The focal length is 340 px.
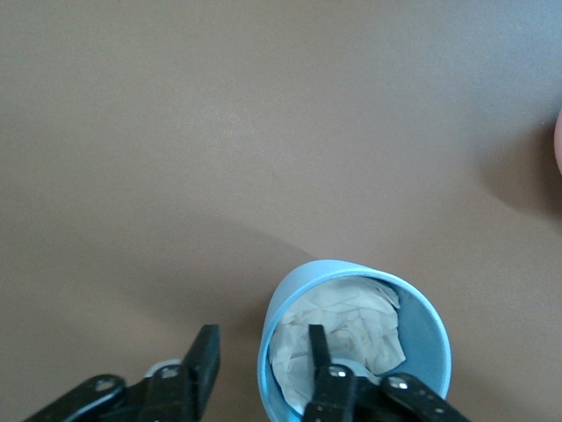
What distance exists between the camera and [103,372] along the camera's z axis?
0.228m

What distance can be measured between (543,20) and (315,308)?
26.1cm

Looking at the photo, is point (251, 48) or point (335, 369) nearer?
point (335, 369)

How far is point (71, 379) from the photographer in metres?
0.226

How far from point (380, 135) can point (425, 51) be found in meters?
0.069

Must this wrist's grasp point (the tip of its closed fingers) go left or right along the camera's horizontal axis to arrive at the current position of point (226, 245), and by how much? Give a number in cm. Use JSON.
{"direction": "left", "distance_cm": 2.9}

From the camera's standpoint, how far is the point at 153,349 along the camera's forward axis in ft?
0.753

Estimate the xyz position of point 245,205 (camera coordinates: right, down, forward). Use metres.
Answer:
(-0.026, -0.007, 0.233)

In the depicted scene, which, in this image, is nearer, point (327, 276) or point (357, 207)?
point (327, 276)

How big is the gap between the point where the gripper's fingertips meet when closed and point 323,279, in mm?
43

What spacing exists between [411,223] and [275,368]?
0.135 m

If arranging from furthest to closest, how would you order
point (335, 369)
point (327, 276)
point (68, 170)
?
point (68, 170), point (327, 276), point (335, 369)

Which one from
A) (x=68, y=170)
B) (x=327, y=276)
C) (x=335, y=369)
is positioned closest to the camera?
(x=335, y=369)

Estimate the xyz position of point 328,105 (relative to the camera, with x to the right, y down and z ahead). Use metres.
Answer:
(0.031, -0.076, 0.236)

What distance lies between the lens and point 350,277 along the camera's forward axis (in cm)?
19.3

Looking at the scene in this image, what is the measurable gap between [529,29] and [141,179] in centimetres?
29.4

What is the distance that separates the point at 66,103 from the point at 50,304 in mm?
135

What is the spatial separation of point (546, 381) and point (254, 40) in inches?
12.57

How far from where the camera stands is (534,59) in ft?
0.800

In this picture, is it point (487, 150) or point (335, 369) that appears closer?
point (335, 369)

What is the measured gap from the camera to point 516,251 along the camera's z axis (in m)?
0.243

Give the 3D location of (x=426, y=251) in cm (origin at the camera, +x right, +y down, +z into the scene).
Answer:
(10.1, 2.6, 23.9)

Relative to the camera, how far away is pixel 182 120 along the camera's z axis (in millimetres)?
231

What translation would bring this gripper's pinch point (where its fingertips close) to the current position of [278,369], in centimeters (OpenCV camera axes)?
(0.8, 1.8, 1.1)

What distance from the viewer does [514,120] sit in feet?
0.798

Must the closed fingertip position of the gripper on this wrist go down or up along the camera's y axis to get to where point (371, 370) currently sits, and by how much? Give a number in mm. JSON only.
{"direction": "down", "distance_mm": 24}

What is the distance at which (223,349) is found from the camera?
23.2 cm
